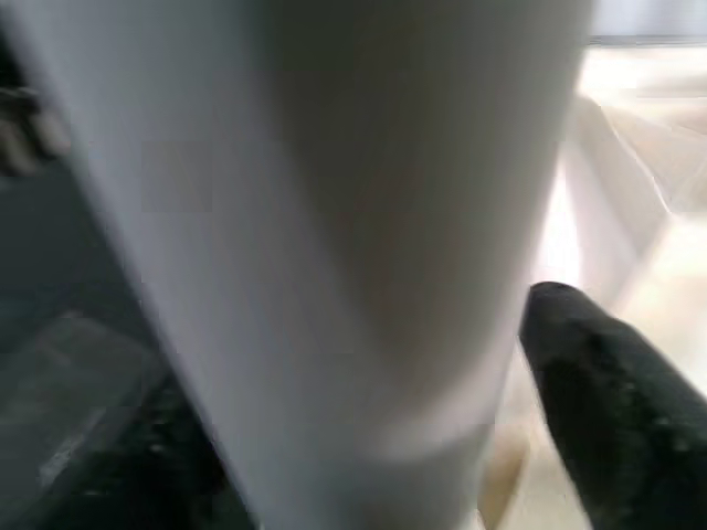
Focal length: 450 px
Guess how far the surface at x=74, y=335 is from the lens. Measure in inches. 10.0 in
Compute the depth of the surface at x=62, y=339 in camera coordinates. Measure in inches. 10.0 in
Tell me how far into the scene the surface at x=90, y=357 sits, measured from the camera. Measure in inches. 9.5 in
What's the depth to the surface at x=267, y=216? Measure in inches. 1.7 in
